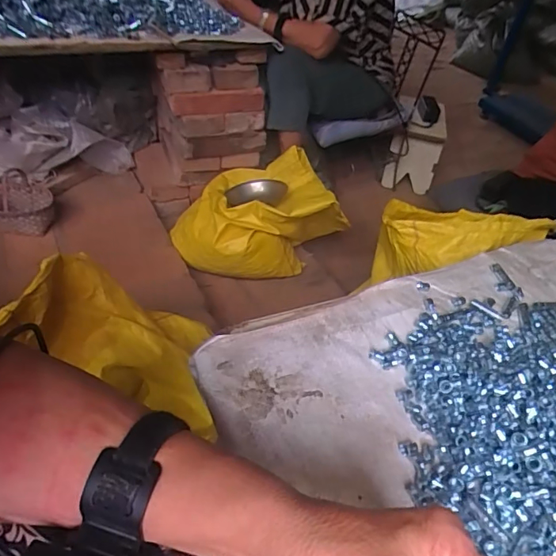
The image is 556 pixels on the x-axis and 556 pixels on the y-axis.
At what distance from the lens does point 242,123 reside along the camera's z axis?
1335 millimetres

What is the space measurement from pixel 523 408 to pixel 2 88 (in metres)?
1.443

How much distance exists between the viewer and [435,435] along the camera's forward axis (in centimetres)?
42.2

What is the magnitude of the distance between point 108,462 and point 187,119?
1.153 m

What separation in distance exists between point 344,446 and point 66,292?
1.364 ft

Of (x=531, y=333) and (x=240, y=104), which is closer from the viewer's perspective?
(x=531, y=333)

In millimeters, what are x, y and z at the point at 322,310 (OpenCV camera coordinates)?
(49, 36, 520)

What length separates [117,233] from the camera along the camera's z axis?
1.334 meters

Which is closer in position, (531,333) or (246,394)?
(246,394)

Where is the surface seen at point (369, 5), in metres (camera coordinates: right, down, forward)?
(0.255, -0.760, 1.321)

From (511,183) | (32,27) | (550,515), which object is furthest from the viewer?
(511,183)

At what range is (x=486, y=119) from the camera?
239.0 centimetres

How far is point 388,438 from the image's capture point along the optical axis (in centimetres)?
41.7

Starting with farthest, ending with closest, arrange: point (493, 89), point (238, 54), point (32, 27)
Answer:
point (493, 89)
point (238, 54)
point (32, 27)

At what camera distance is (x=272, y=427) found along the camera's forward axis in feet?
1.322

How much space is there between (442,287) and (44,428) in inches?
18.13

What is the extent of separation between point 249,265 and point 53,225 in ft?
1.768

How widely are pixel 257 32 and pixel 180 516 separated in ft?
4.200

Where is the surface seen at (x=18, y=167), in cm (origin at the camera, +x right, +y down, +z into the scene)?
(-71.8, -30.6, 131.2)

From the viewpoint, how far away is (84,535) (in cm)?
26.0

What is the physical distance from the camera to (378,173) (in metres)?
1.832

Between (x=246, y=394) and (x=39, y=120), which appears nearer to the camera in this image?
(x=246, y=394)

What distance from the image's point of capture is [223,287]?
132.5 cm
